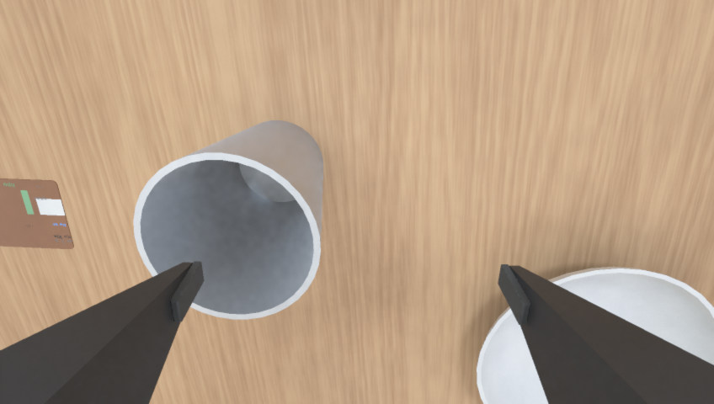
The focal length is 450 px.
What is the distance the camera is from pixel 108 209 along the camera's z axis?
0.317 metres

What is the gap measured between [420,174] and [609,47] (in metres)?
0.129

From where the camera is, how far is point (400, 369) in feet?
1.180

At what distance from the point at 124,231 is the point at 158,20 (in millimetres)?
150

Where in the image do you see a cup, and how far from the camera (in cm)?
(239, 219), 27.2 cm

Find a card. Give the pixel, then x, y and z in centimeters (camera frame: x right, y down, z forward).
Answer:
(33, 215), at (-23.1, 0.9, 32.1)

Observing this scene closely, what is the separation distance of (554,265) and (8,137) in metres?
0.380

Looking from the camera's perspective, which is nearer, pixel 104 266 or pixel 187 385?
pixel 104 266

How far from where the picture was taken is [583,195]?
0.958ft

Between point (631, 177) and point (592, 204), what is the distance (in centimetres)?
2.8

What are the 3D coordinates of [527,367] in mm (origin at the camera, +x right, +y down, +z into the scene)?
(131, 127, 346)

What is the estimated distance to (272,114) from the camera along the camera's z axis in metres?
0.282

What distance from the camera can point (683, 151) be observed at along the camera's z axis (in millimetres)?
277

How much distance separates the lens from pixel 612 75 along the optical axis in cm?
26.2

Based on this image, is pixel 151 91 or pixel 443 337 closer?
pixel 151 91

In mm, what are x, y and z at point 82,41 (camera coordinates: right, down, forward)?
(-165, -97, 271)

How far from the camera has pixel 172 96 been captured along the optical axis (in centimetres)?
28.1

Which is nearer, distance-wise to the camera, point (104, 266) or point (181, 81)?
point (181, 81)

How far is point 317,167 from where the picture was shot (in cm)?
24.9
